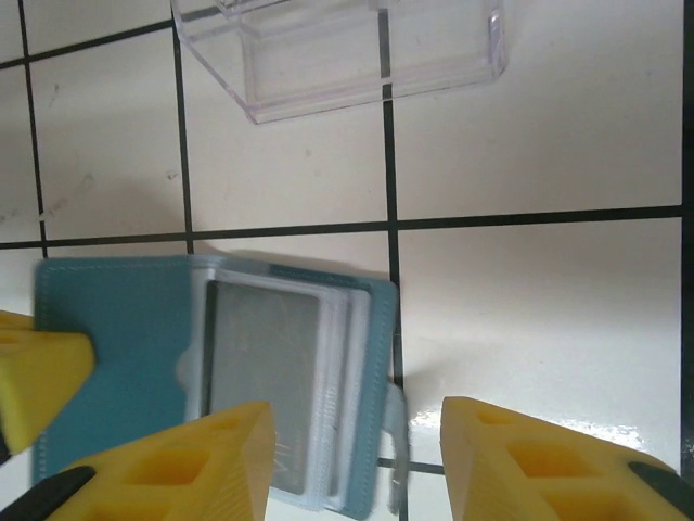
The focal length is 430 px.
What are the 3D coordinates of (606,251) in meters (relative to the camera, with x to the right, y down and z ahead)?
(0.091, -0.005, 0.148)

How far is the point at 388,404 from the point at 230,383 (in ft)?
0.23

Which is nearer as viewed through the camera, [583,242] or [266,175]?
[583,242]

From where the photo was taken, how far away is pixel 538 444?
69 millimetres

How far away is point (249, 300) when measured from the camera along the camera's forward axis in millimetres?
185

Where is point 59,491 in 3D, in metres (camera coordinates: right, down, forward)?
(-0.039, 0.030, 0.057)

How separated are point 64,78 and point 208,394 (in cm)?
18.2

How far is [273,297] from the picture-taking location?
7.17 inches

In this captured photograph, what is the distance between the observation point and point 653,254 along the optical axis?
0.14 m

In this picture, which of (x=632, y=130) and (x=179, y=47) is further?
(x=179, y=47)

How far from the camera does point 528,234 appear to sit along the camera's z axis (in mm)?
156

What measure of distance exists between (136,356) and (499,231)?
0.510 ft

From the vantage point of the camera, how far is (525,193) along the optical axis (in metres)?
0.15

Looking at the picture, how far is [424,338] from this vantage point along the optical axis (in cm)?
17.2

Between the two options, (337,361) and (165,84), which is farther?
(165,84)

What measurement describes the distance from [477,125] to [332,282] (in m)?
0.08

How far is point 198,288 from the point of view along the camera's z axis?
0.19m
